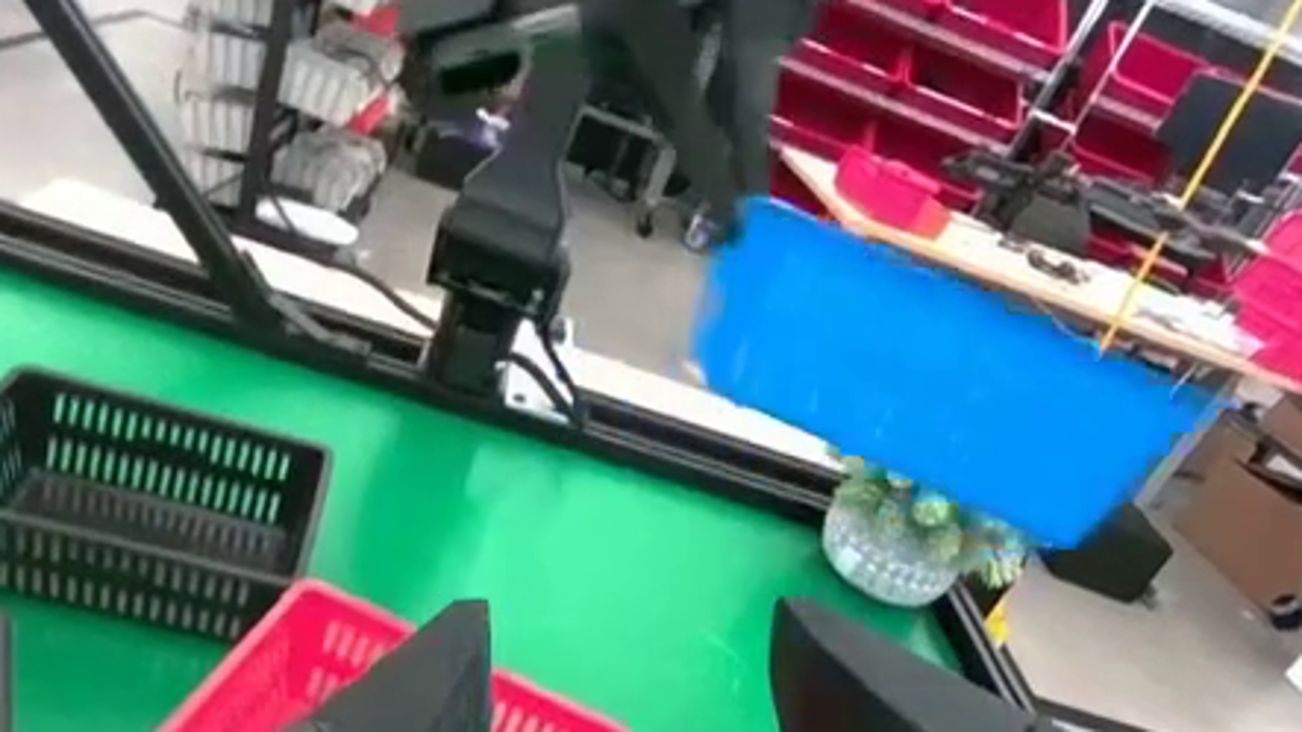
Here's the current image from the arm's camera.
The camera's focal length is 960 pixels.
Give me a length estimate for the blue basket located at <859, 345>. I need it in centimeters. Round it. Return JSON.
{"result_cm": 14}
I'd like to know the width of the blue basket located at <859, 345>. I need it in centimeters. Round it. Return JSON.
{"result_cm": 6}
Estimate the camera's range to the red basket located at <321, 633>. I need it in centimeters. Round it. Return JSON.
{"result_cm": 39}
